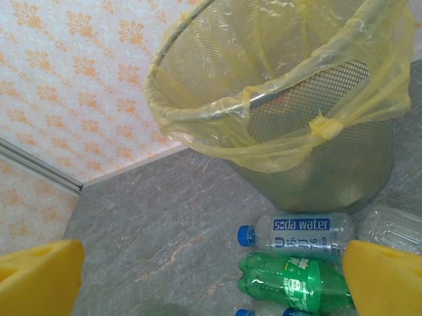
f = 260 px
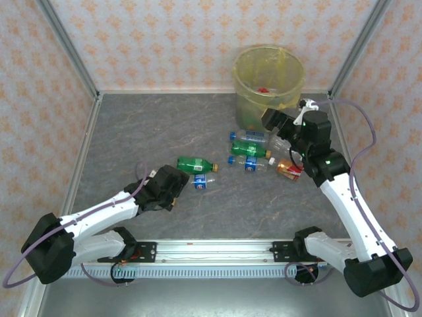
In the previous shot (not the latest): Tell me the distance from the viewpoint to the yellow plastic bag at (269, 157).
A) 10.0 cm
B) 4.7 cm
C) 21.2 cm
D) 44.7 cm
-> C
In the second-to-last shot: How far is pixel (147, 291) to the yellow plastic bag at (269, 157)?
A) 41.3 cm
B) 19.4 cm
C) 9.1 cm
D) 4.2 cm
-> A
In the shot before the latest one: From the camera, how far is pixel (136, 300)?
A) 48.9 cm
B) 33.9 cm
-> A
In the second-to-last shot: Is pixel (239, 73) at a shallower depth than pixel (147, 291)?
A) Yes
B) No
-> A
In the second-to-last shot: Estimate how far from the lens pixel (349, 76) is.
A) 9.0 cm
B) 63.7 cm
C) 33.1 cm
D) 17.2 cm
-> D
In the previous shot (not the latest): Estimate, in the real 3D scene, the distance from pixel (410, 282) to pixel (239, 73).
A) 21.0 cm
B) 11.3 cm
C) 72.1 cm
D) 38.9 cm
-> D
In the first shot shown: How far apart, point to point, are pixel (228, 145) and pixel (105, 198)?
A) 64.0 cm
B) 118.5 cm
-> A
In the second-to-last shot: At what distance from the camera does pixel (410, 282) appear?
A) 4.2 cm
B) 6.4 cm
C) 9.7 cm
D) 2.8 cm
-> B
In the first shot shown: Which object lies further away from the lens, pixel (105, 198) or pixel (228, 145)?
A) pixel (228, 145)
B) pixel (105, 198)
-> B
